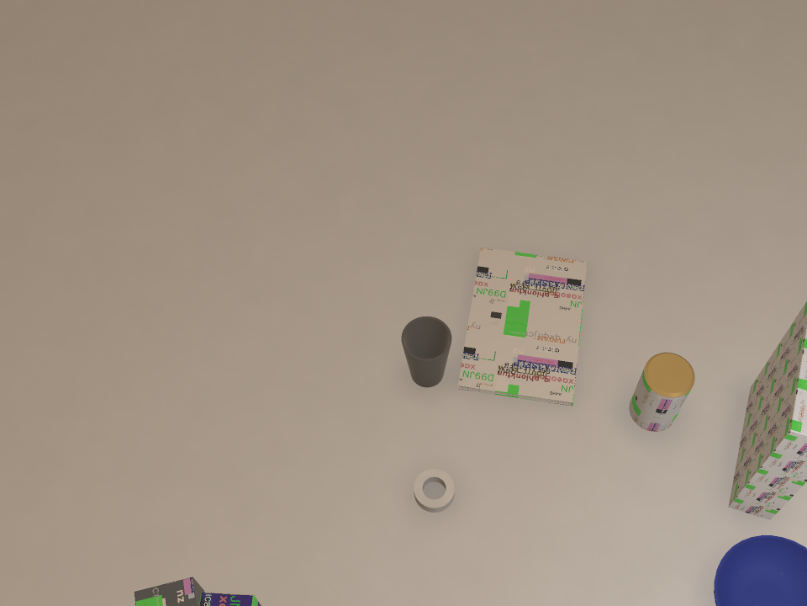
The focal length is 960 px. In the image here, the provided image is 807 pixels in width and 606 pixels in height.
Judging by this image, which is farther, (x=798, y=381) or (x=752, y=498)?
(x=752, y=498)

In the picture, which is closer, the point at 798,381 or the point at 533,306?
the point at 798,381

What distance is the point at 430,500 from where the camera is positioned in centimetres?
129.0

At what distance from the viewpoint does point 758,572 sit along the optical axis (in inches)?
48.91

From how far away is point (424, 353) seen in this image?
140.5 centimetres

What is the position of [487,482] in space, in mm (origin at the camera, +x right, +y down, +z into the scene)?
(115, 247, 1320)

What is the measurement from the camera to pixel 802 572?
122.8cm

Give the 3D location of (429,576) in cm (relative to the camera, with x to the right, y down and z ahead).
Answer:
(3.4, 35.8, 125.8)

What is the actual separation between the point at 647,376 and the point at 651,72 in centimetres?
67.2

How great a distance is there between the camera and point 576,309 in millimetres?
1442

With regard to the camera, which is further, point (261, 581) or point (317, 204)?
point (317, 204)

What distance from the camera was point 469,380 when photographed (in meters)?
1.387

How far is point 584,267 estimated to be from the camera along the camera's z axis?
1.479m

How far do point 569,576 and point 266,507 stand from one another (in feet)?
1.365

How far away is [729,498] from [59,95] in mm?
1295

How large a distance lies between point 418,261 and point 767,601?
2.256ft

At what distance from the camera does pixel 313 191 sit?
1.582 meters
